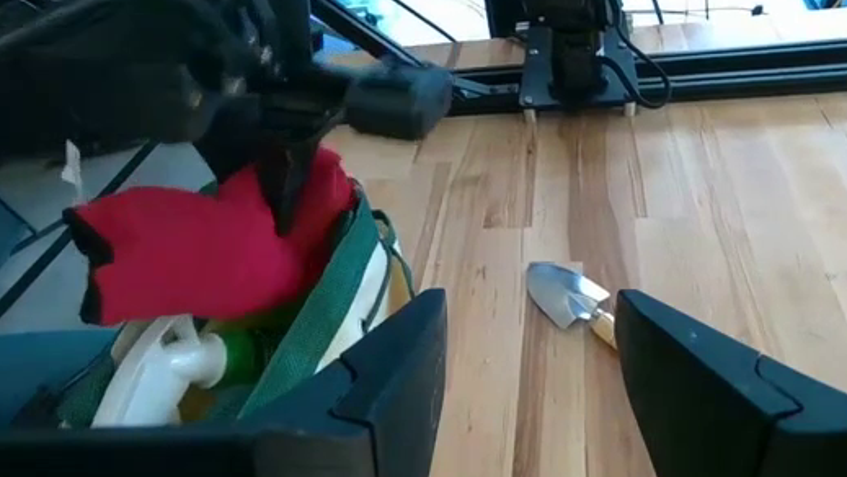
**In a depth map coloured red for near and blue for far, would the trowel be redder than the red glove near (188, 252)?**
no

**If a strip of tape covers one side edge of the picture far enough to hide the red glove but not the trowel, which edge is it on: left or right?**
left

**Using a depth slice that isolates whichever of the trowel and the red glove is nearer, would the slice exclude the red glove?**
no

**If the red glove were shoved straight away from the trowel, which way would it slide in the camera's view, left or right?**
left

